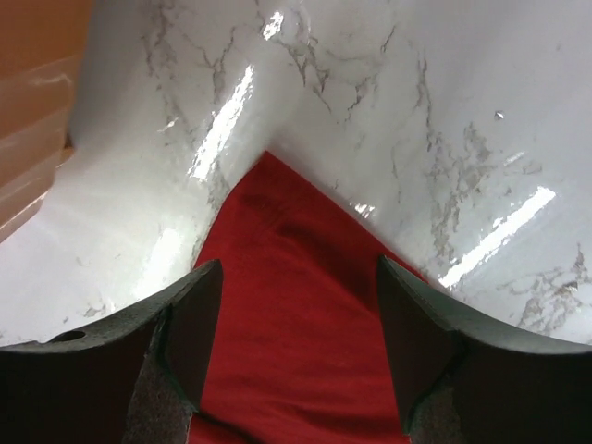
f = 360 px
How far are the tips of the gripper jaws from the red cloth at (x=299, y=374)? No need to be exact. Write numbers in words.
nine centimetres
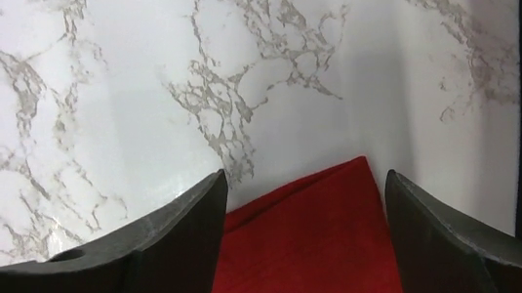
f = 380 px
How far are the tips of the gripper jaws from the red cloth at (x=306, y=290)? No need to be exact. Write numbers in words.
five centimetres
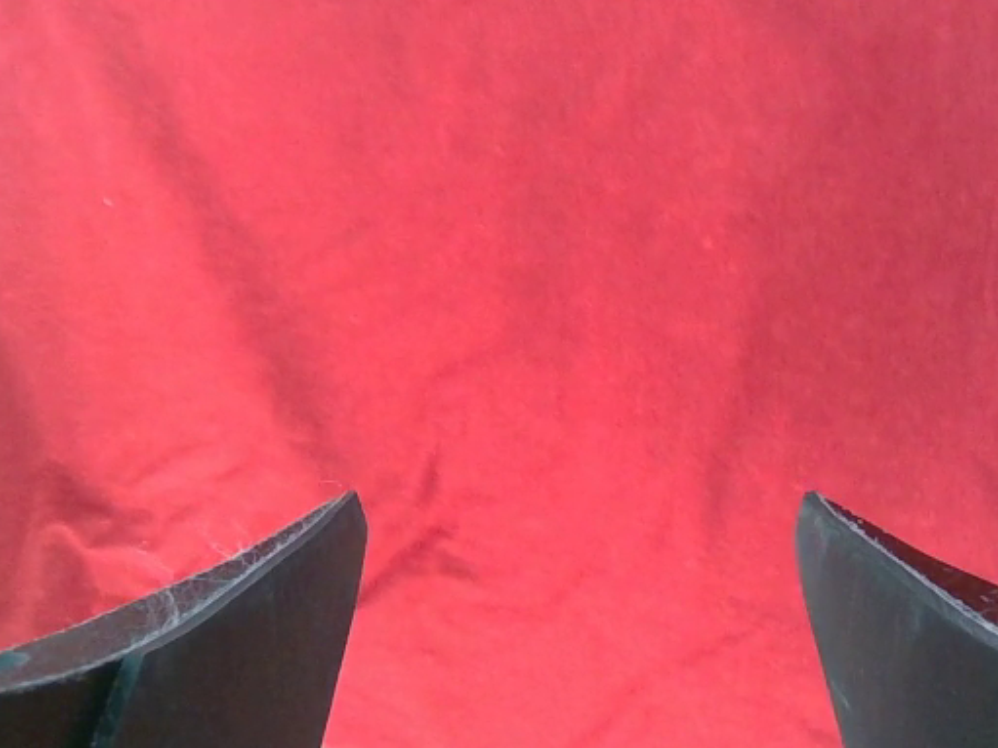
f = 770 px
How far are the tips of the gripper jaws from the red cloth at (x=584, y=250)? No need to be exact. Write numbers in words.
fifteen centimetres
